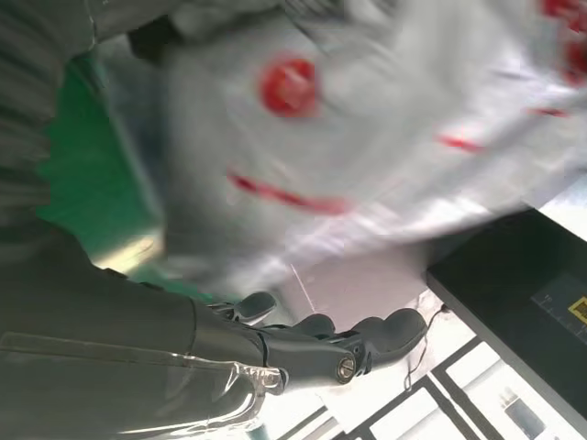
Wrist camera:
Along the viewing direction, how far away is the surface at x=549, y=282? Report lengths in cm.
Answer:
I'd say 37.3 cm.
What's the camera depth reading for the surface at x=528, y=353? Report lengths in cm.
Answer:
That's 33.8 cm.
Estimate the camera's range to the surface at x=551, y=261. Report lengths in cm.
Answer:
It's about 38.7 cm away.
